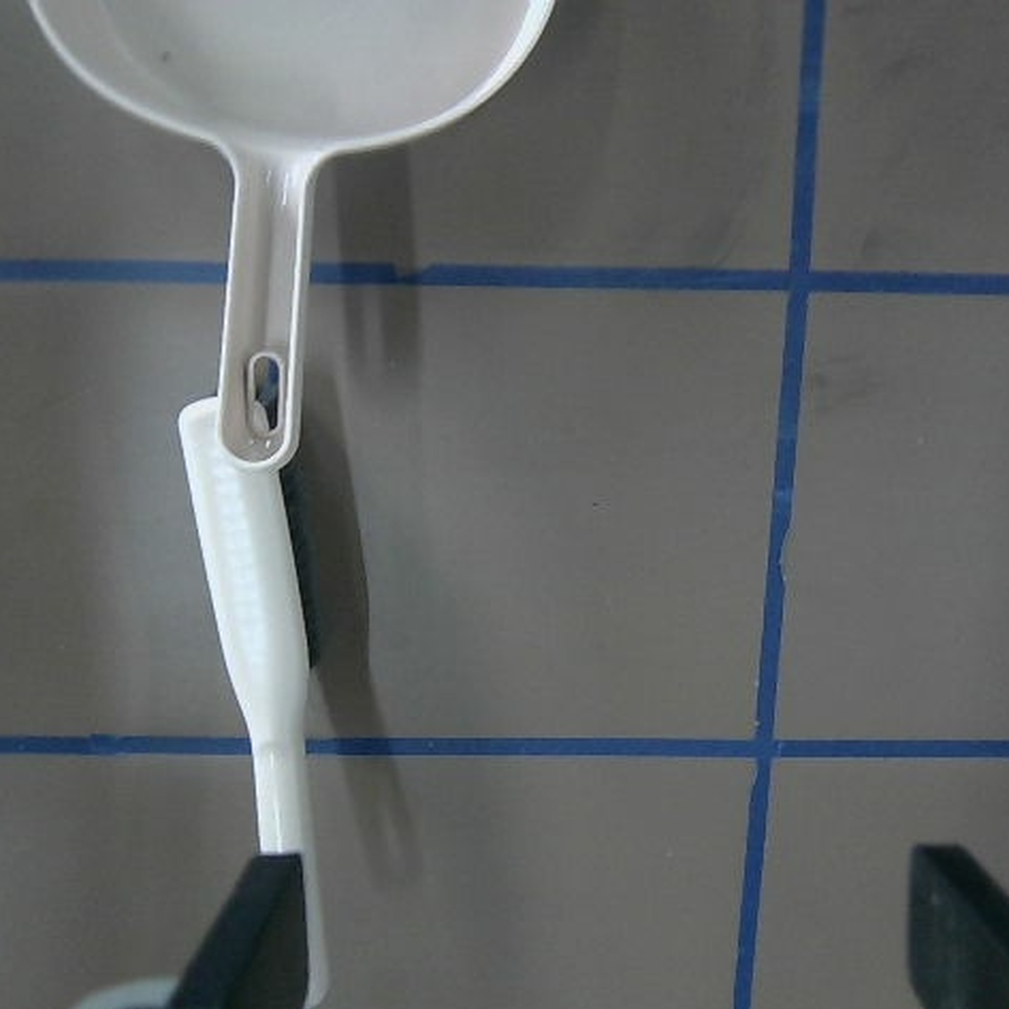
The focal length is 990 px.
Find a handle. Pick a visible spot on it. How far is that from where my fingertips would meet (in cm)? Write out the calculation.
Where the fingertips would meet: pixel (604, 876), depth ≈ 16.0 cm
Handle: pixel (271, 214), depth ≈ 38.6 cm
Ahead = object depth − fingertip depth = 38.6 − 16.0 = 22.6 cm
Right of the fingertips ≈ -11.5 cm
Down from the fingertips ≈ -17.4 cm
Distance = √(ahead² + right² + down²) = √(22.6² + (-11.5)² + (-17.4)²) = 30.8 cm
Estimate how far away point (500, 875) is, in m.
0.53
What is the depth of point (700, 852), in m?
0.53
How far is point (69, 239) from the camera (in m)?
0.45
